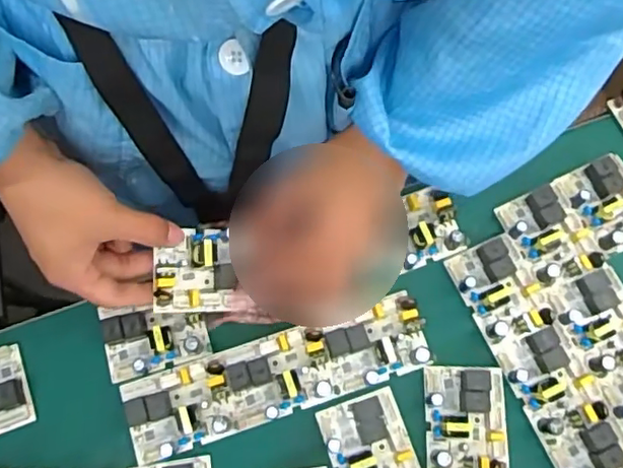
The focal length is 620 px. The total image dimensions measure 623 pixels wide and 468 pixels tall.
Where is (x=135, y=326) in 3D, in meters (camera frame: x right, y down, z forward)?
(-0.137, 0.072, 0.479)

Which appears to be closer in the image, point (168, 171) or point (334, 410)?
point (168, 171)

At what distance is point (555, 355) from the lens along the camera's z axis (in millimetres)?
486

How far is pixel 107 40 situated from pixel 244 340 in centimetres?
26.4

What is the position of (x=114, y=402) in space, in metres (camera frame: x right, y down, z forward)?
(-0.155, 0.132, 0.484)

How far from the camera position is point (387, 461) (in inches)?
18.50

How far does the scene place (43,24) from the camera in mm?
329

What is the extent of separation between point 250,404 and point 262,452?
3.7 cm

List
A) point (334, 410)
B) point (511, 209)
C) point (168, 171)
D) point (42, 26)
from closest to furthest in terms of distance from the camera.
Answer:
point (42, 26), point (168, 171), point (334, 410), point (511, 209)

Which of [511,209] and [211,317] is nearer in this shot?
[211,317]

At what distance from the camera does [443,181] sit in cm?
38.0

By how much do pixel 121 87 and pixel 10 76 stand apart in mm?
66

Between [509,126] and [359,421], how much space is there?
24.5cm

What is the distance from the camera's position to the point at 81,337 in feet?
1.635

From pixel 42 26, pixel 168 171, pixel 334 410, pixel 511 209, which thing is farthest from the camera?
pixel 511 209

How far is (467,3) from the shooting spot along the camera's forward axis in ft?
1.084

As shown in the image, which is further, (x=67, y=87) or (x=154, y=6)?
(x=67, y=87)

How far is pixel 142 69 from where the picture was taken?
344 millimetres

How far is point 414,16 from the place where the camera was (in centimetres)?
36.0

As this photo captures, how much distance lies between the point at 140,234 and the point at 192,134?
75mm

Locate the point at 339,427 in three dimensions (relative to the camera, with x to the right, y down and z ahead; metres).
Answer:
(0.021, 0.149, 0.477)

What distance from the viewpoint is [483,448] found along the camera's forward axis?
1.549ft

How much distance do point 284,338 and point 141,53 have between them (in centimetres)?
24.9
